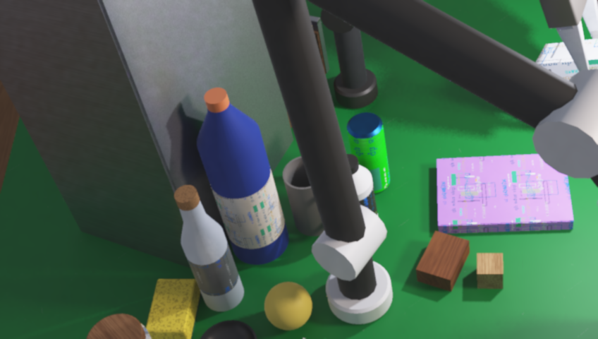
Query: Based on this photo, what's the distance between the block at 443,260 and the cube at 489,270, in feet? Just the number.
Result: 0.2
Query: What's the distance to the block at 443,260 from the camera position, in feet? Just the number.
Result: 4.4
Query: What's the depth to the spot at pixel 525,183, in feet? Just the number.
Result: 4.7
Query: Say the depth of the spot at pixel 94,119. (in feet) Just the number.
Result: 4.1
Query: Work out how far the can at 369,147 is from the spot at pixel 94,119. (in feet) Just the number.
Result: 1.3
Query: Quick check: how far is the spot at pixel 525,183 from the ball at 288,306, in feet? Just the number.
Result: 1.3
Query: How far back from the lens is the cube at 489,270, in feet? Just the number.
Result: 4.3
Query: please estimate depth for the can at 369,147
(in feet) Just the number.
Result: 4.6
